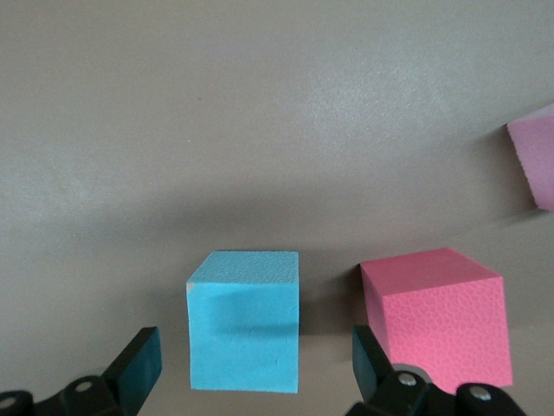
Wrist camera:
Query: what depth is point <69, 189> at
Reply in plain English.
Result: Point <69, 189> has a depth from the camera of 227 mm.
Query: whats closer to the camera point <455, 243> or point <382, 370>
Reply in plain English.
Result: Of point <455, 243> and point <382, 370>, the one in front from the camera's view is point <382, 370>.
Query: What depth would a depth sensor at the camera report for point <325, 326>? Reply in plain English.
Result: As far as I can tell, point <325, 326> is 231 mm from the camera.
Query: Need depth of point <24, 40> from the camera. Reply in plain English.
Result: Point <24, 40> has a depth from the camera of 214 mm.
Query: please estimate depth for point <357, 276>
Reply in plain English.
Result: Point <357, 276> lies at roughly 225 mm from the camera.
